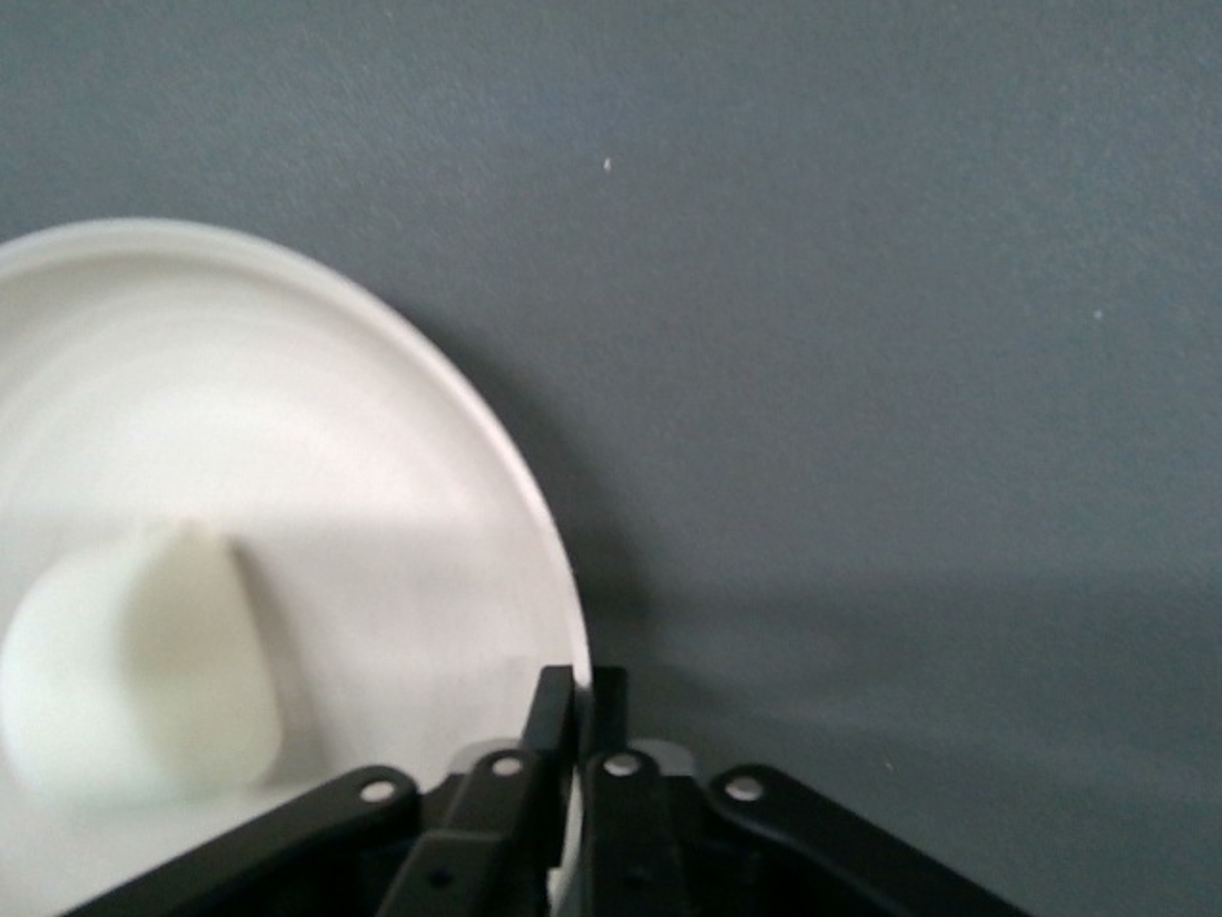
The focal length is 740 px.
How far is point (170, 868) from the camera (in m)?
0.094
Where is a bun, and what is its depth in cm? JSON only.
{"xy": [140, 661], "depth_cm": 17.3}
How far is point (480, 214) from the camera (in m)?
0.173
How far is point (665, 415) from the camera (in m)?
0.173
